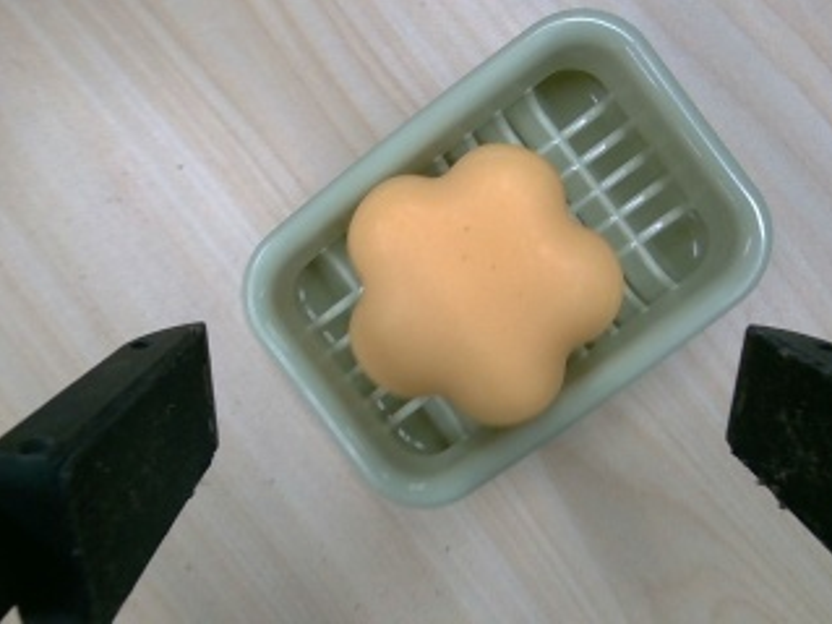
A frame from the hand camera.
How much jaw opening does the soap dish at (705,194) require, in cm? approximately 8.4 centimeters
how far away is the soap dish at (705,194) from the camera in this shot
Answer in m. approximately 0.142 meters
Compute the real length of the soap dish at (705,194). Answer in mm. approximately 119 millimeters
